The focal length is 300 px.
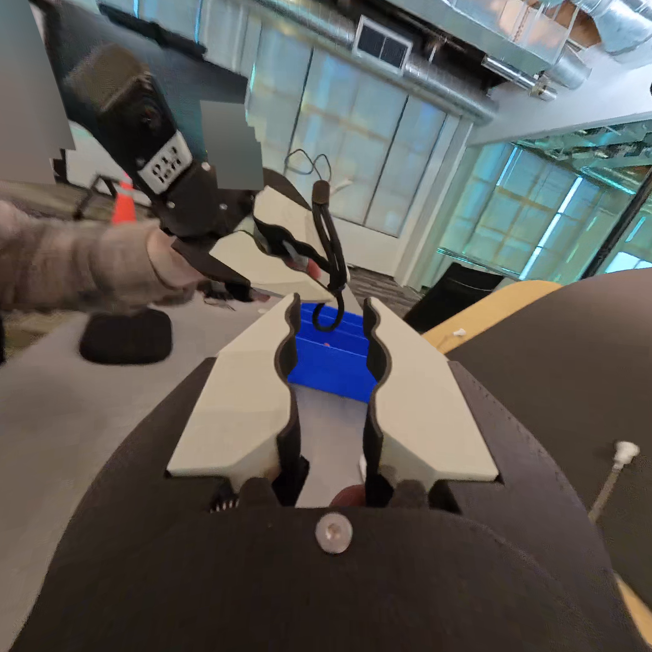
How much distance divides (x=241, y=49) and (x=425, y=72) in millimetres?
2405

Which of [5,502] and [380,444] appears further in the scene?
[5,502]

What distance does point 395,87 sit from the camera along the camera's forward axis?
448.4cm

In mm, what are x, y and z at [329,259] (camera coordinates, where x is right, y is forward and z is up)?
(3, 188, 42)

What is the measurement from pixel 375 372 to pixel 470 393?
3.5cm

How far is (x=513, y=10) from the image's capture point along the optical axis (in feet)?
8.346

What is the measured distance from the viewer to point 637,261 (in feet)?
15.050

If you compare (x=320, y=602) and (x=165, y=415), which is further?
(x=165, y=415)

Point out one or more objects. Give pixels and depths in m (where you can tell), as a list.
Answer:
- blue bin (330, 372): 0.546 m
- black cable (329, 249)

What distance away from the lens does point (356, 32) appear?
3.554m

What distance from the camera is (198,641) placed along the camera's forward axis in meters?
0.039

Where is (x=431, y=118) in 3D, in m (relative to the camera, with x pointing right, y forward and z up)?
(1.694, 4.723, 3.306)

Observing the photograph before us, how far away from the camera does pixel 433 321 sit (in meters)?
1.428

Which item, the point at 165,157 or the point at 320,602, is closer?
the point at 320,602

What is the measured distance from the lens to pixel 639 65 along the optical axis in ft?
7.948

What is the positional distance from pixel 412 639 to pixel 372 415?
1.59 inches

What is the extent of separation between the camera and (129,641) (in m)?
0.039

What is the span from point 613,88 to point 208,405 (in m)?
4.243
